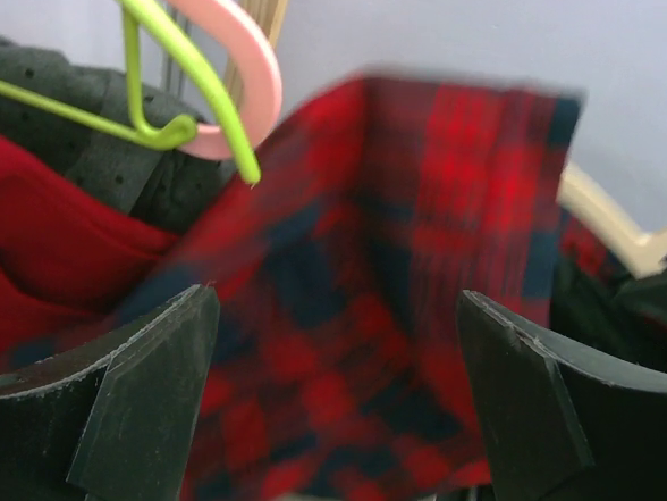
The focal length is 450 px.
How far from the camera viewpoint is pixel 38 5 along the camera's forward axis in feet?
1.693

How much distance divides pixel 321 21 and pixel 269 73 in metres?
0.515

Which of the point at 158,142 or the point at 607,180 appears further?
the point at 607,180

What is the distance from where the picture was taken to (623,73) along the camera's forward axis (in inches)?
19.51

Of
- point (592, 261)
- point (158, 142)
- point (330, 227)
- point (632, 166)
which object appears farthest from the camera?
point (632, 166)

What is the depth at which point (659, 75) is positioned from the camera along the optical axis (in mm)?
480

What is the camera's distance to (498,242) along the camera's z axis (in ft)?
0.757

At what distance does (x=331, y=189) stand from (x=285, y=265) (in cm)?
5.4

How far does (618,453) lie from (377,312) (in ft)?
0.788

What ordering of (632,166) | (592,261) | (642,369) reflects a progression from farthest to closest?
(632,166) → (592,261) → (642,369)

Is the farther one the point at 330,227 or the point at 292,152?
the point at 330,227

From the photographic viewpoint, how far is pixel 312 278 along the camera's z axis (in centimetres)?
28.6

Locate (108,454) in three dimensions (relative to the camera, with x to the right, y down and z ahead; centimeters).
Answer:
(-4.1, 3.7, 8.1)

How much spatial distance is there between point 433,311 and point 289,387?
121 millimetres

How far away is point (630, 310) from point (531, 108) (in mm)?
166

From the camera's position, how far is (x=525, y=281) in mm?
231

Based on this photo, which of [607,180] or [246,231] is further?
[607,180]

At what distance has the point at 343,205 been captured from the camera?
0.268m

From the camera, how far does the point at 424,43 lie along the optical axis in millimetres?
587

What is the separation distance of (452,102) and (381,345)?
0.542 ft

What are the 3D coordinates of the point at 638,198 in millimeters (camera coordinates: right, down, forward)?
(407, -70, 577)

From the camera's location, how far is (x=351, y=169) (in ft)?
0.852

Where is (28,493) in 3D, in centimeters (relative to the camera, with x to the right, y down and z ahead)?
(-4.4, 3.5, 6.5)
